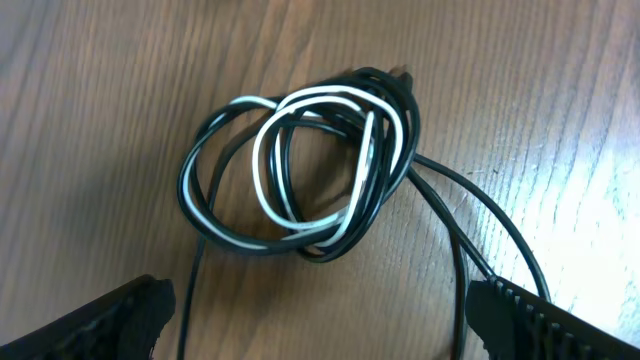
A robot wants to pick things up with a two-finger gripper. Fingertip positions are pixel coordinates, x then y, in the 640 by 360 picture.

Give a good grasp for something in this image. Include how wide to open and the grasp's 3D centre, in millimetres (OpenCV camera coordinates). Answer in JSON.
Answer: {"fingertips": [[433, 215], [481, 149]], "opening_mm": 46, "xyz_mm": [77, 1, 185]}

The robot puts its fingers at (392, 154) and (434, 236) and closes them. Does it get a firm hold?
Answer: No

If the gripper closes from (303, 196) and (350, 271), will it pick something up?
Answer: Yes

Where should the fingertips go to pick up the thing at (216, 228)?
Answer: [[233, 160], [380, 226]]

